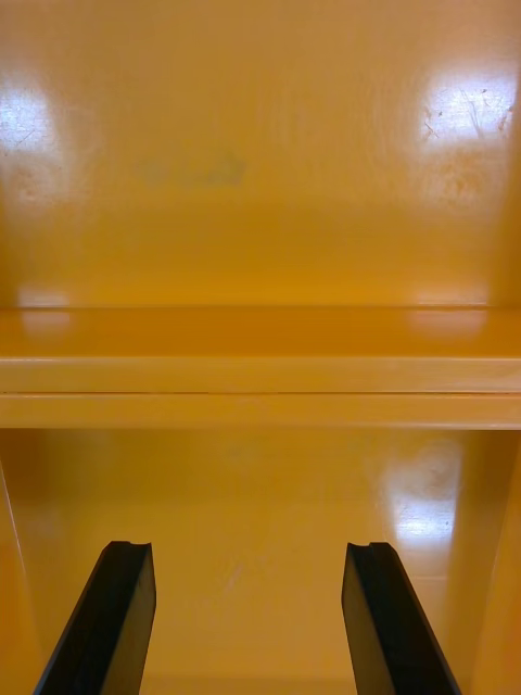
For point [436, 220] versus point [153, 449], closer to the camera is point [436, 220].
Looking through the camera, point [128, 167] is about 20.4 centimetres away.
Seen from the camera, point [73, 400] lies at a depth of 16.9 centimetres.
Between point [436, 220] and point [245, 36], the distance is 12.1 centimetres.
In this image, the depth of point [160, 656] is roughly 29.9 centimetres.
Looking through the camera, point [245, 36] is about 18.6 centimetres away.
